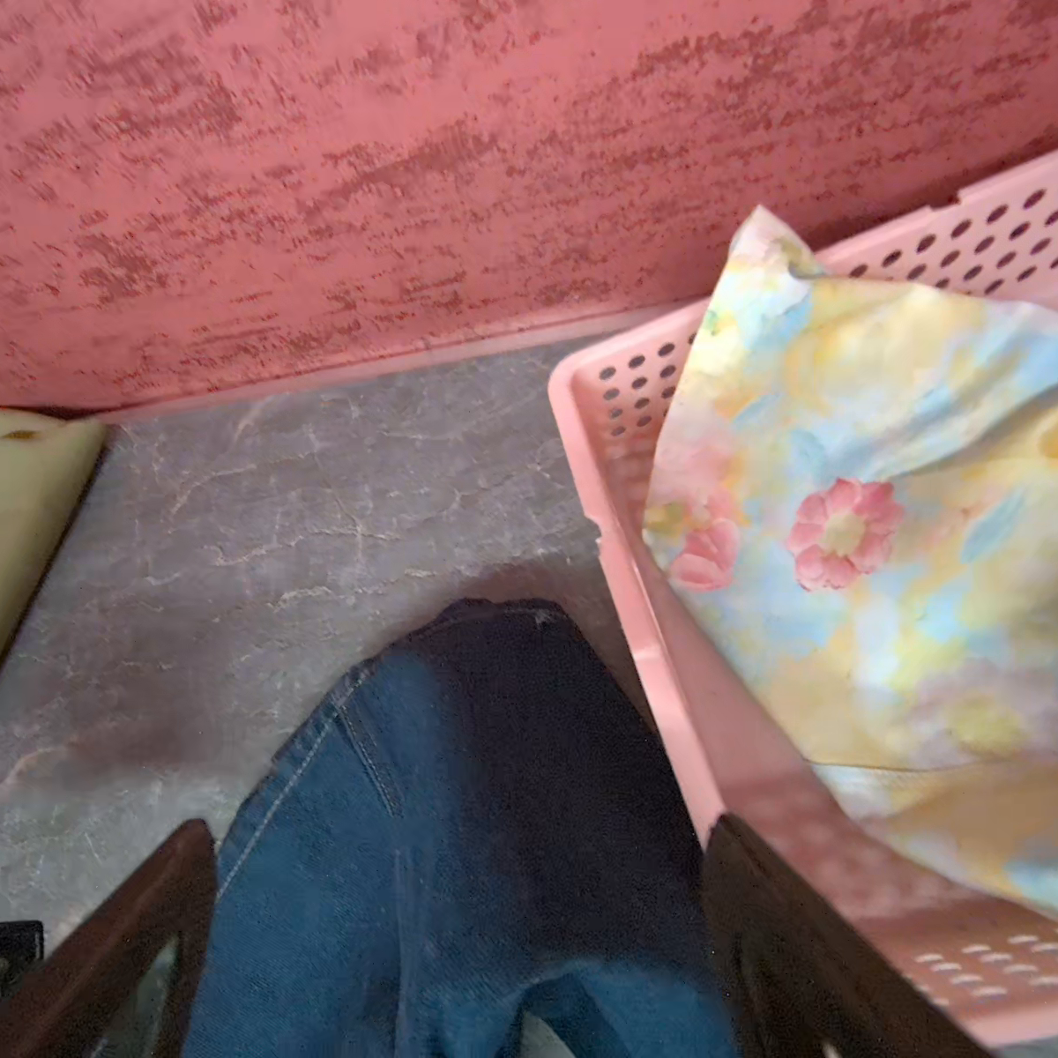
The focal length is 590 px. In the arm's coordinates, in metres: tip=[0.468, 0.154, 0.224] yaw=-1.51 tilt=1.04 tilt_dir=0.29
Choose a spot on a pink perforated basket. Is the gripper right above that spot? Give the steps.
Pink perforated basket: at (660, 693)
Going straight down, the gripper lands at: (619, 881)
Offset right in the picture ≈ 0.032 m
Offset up in the picture ≈ 0.052 m
Picture right, in the arm's axes = (cos(yaw), sin(yaw)) = (cos(-1.51), sin(-1.51)) = (0.061, -0.998)
Picture up, in the arm's axes = (-sin(yaw), cos(yaw)) = (0.998, 0.061)
Move = offset right · picture right + offset up · picture up = 0.032 · (0.061, -0.998) + 0.052 · (0.998, 0.061) = (0.054, -0.029) m
New position = tip + move = (0.468, 0.154) + (0.054, -0.029) = (0.522, 0.125) m
Distance to move = √(0.054² + (-0.029)²) = 0.061 m
Lined up (within 0.02 m)? 0.061 ≥ 0.02, so no
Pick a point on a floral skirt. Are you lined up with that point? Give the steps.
Floral skirt: at (942, 569)
Going straight down, the gripper lands at: (619, 881)
Offset right in the picture ≈ 0.142 m
Offset up in the picture ≈ 0.098 m
Picture right, in the arm's axes = (cos(yaw), sin(yaw)) = (cos(-1.51), sin(-1.51)) = (0.061, -0.998)
Picture up, in the arm's axes = (-sin(yaw), cos(yaw)) = (0.998, 0.061)
Move = offset right · picture right + offset up · picture up = 0.142 · (0.061, -0.998) + 0.098 · (0.998, 0.061) = (0.106, -0.136) m
New position = tip + move = (0.468, 0.154) + (0.106, -0.136) = (0.574, 0.018) m
Distance to move = √(0.106² + (-0.136)²) = 0.172 m
Lined up (within 0.02 m)? 0.172 ≥ 0.02, so no
